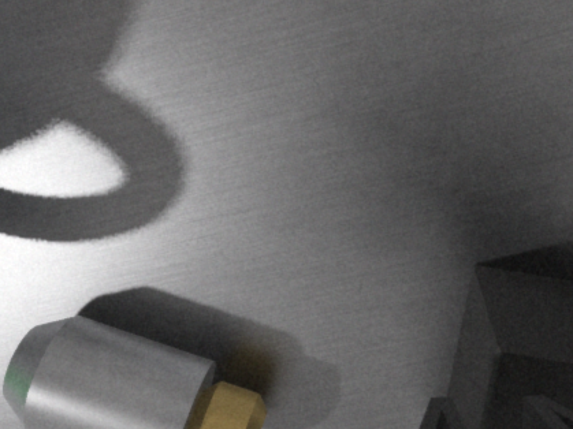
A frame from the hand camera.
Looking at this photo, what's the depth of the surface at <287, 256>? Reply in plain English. About 15.4 cm from the camera.
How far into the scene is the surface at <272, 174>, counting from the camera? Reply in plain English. The depth is 15.1 cm.
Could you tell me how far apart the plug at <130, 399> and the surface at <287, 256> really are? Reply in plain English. It's about 4.2 cm.
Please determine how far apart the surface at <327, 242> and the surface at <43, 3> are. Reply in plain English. I get 7.5 cm.
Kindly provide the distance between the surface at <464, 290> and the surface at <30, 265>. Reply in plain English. Around 9.5 cm.
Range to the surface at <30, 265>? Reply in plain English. 16.4 cm.
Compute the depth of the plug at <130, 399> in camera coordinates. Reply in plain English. Its depth is about 14.2 cm.
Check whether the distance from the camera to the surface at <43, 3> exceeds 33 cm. No.
